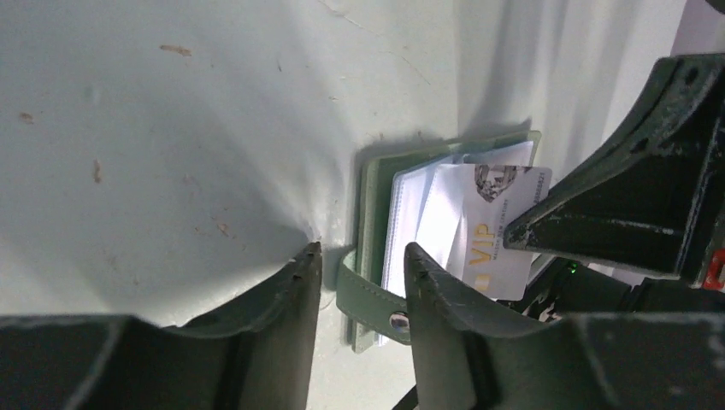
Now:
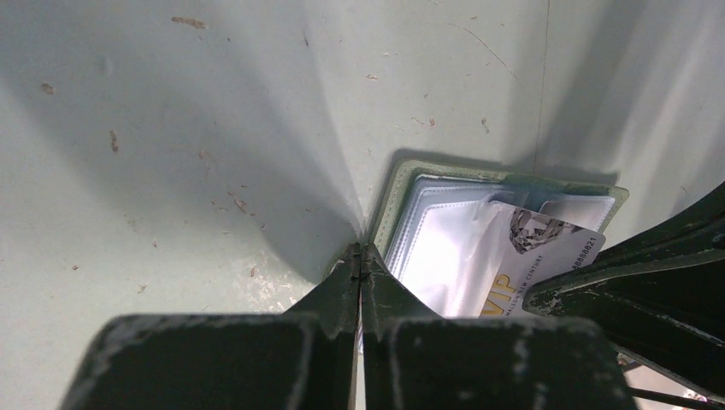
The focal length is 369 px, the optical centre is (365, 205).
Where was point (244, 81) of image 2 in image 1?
[226, 105]
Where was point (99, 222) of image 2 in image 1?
[76, 264]
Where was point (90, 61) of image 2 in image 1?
[75, 89]
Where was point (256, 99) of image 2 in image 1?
[237, 121]
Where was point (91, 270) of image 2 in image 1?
hidden
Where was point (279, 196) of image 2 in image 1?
[258, 216]
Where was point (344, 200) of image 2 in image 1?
[315, 214]
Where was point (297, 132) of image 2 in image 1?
[273, 152]
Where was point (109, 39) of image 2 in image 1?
[97, 66]
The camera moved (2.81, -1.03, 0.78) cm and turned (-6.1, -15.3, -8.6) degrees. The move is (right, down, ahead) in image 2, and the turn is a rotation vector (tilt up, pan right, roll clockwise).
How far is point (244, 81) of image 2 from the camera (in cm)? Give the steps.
Match in image 1: (226, 105)
Lens distortion: small
Corrected for the turn = (226, 105) rotated by (6.1, 15.3, 8.6) degrees = (346, 56)
Parallax in x = 346 − 244 = 102 px
Pixels from centre = 346 − 365 = -19 px
Depth = (focal length × move right − pixels from centre × move ahead) ÷ parallax = (369 × 2.81 − (-19) × 0.78) ÷ 102 = (1036.89 − (-14.82)) ÷ 102 = 1051.71 ÷ 102 = 10.3 cm
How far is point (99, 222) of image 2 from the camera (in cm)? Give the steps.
Match in image 1: (76, 264)
Lens distortion: small
Corrected for the turn = (76, 264) rotated by (6.1, 15.3, 8.6) degrees = (209, 188)
Parallax in x = 209 − 99 = 110 px
Pixels from centre = 209 − 365 = -156 px
Depth = (focal length × move right − pixels from centre × move ahead) ÷ parallax = (369 × 2.81 − (-156) × 0.78) ÷ 110 = (1036.89 − (-121.68)) ÷ 110 = 1158.57 ÷ 110 = 10.5 cm
